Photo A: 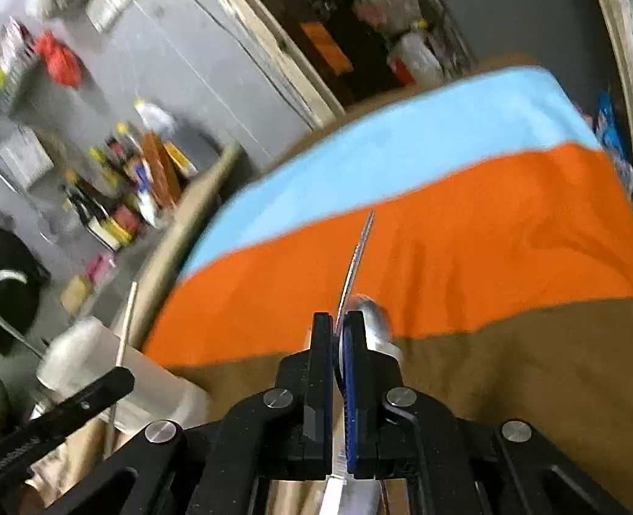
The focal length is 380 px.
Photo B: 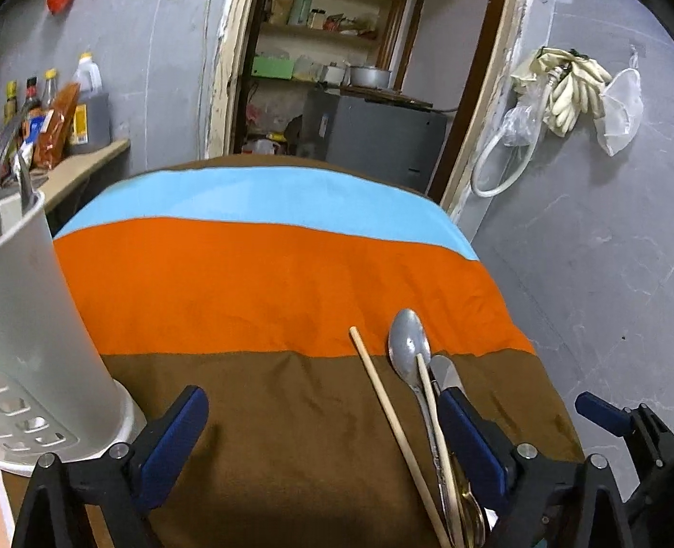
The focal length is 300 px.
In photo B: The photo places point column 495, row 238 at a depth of 33.3 in.
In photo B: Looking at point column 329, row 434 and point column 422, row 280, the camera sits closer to point column 329, row 434.
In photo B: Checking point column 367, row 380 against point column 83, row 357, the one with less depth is point column 83, row 357.
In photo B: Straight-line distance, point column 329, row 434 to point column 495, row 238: 35.2 in.
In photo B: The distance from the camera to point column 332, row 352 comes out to 7.5 in.
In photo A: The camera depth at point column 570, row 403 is 5.9 in.
